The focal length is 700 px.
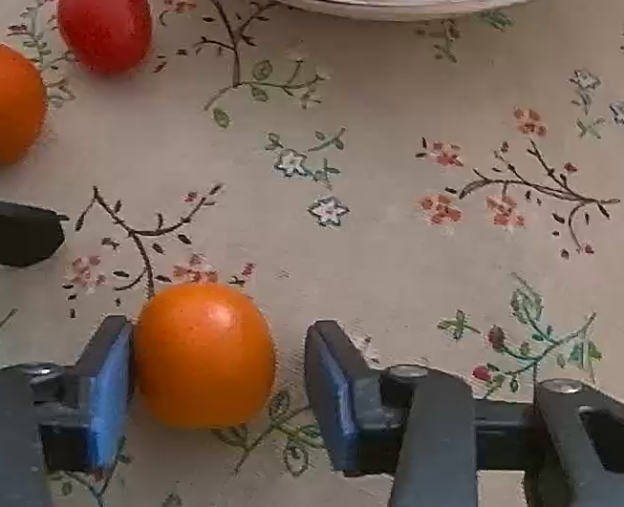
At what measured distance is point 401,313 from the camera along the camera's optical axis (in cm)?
18.3

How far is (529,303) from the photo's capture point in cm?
18.4

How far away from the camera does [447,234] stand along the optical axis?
0.636ft

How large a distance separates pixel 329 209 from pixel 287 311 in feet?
0.107

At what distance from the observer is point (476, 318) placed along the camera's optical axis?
183mm

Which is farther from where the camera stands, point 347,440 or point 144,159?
point 144,159

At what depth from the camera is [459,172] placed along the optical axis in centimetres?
20.3

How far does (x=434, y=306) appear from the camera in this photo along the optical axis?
184 mm

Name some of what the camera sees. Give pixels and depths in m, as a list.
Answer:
- orange tomato (204, 353): 0.131 m
- counter (547, 177): 0.203 m

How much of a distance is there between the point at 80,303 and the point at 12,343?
0.021m

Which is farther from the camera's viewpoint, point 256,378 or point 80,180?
point 80,180

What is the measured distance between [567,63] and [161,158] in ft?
0.450

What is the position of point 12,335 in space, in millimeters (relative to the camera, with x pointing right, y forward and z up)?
(-77, 175, -23)

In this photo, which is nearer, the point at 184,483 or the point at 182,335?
the point at 182,335

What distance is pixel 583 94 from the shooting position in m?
0.218

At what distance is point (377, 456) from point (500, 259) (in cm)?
10.0

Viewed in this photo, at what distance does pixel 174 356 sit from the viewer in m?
0.131

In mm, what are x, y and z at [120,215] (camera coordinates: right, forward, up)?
(-53, 193, 10)
